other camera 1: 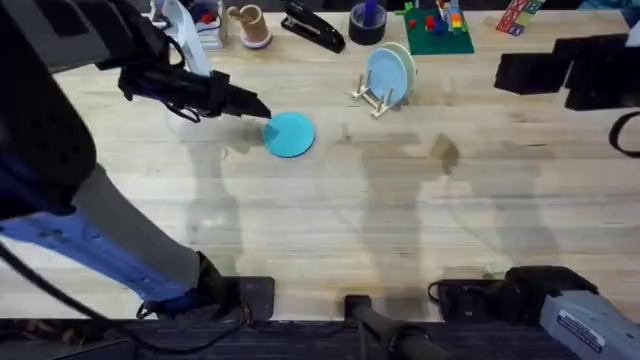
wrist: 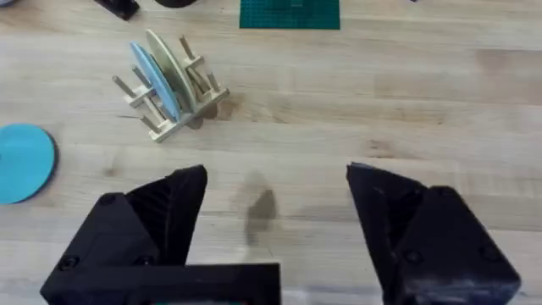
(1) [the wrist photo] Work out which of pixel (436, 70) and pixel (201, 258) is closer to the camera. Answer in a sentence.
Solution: Of pixel (436, 70) and pixel (201, 258), nearest the camera position is pixel (201, 258).
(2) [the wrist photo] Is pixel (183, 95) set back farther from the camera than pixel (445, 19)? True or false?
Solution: False.
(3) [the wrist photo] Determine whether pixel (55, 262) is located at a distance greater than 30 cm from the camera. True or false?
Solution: True.
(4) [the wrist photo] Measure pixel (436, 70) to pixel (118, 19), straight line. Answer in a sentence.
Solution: Pixel (118, 19) lies at a distance from pixel (436, 70) of about 50.8 cm.
